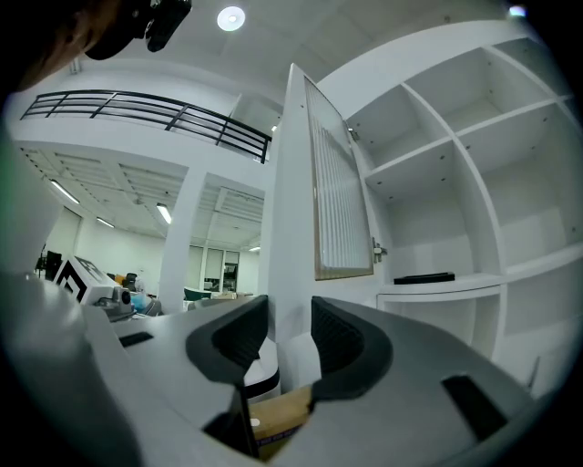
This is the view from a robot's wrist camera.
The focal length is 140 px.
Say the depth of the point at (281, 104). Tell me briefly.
Relative to the camera, the point at (281, 104) sits at a depth of 260.0cm.
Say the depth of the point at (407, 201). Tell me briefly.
Relative to the camera, the point at (407, 201) sits at a depth of 43.3cm.
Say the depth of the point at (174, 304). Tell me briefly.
Relative to the camera, the point at (174, 304) sits at a depth of 94.7cm.
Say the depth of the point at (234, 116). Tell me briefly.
Relative to the camera, the point at (234, 116) sits at a depth of 278.1cm.
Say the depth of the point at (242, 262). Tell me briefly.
Relative to the camera, the point at (242, 262) sits at a depth of 569.5cm.
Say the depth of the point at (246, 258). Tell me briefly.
Relative to the camera, the point at (246, 258) sits at a depth of 580.0cm.
